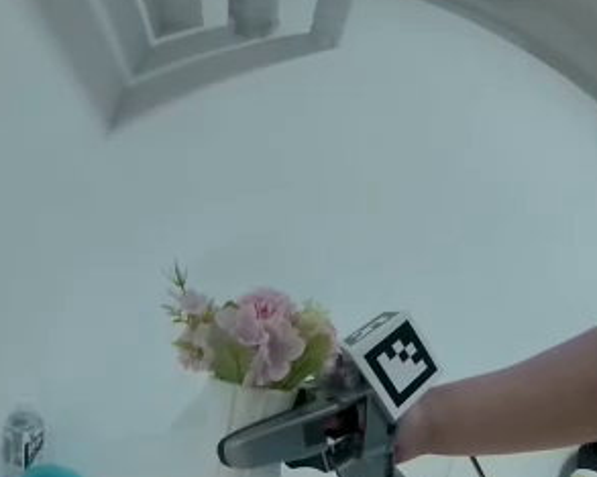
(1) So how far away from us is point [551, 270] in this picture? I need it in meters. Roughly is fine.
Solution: 0.77 m
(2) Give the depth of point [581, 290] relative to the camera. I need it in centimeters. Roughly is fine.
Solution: 78 cm
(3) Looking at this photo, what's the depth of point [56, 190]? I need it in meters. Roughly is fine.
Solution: 0.56 m
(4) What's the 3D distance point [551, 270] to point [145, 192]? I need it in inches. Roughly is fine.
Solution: 43 in
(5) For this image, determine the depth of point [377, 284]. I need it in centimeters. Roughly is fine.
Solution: 66 cm
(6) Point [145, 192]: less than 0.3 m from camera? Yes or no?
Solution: No
